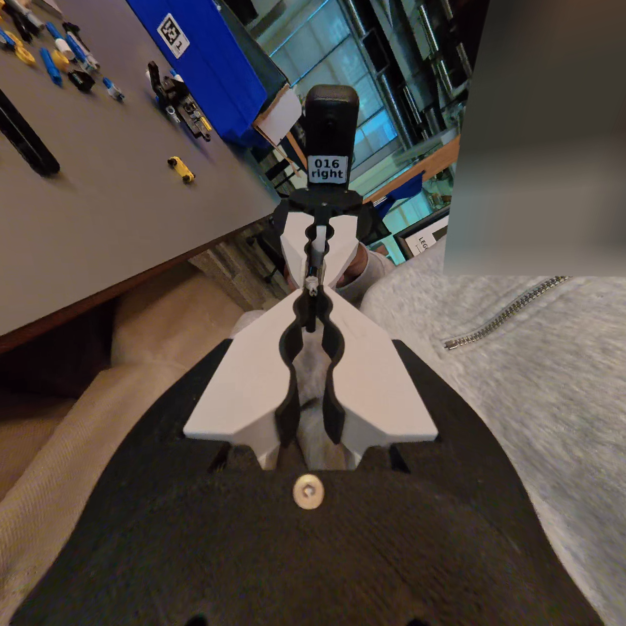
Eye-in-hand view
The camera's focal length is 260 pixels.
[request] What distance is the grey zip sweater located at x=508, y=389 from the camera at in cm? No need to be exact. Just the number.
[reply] 15
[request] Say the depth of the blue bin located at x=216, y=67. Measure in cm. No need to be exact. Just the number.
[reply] 40
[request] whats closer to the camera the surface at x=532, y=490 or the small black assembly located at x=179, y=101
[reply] surface at x=532, y=490
